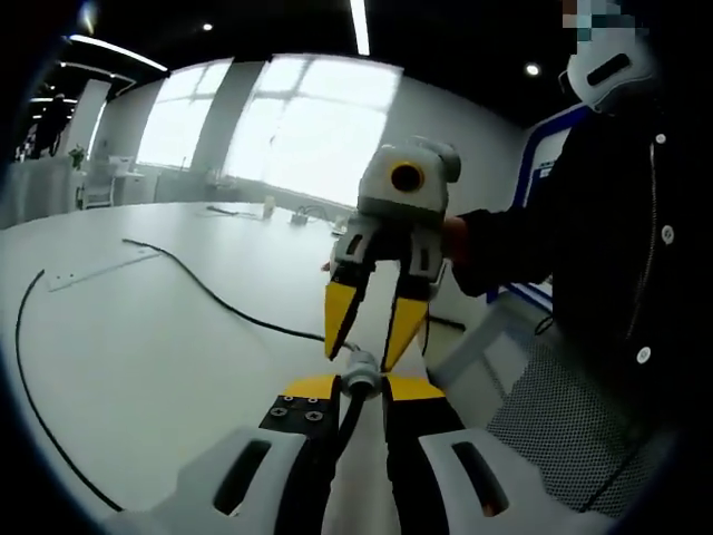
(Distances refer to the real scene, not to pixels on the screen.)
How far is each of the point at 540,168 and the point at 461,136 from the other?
0.924 metres

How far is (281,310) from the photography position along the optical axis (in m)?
0.375

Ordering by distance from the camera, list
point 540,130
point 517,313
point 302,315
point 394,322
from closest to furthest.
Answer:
point 394,322 → point 517,313 → point 302,315 → point 540,130

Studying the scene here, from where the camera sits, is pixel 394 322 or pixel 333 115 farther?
pixel 333 115

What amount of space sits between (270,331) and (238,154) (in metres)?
2.935

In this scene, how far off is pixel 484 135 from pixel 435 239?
2.694 metres

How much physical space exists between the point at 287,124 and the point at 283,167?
54.6cm

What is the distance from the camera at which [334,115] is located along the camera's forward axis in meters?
2.199

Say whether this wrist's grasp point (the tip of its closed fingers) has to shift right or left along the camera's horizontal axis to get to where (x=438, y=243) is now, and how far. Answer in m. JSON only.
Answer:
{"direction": "right", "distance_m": 0.064}

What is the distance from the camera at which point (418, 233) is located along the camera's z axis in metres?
0.199

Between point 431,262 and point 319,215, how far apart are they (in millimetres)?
2353

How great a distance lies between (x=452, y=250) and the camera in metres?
0.305

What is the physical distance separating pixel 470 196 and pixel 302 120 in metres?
2.045

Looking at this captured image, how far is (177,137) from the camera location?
2.394 metres

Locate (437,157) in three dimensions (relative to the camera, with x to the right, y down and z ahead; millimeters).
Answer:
(65, -94, 174)

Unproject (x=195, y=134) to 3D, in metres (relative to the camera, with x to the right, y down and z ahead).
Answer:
(-2.371, -1.953, 2.362)

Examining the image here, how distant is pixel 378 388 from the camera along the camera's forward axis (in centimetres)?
10.9

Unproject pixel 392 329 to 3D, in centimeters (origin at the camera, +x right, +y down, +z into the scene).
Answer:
(2.0, 3.6, 13.9)

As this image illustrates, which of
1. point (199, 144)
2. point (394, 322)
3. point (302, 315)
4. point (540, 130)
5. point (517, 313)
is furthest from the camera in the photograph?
point (199, 144)

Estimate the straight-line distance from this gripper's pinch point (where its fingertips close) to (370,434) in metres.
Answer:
0.128

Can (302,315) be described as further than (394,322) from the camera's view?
Yes

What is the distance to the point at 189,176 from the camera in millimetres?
2082

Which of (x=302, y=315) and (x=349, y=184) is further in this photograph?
(x=349, y=184)

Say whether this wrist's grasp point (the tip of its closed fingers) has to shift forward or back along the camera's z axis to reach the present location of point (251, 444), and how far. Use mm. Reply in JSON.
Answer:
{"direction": "back", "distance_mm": 64}

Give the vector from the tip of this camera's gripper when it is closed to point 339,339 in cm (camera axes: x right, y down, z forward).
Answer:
(-1.6, -1.5, 2.6)

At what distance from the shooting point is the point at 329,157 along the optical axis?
232.7cm

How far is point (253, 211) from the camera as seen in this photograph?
136.2 centimetres
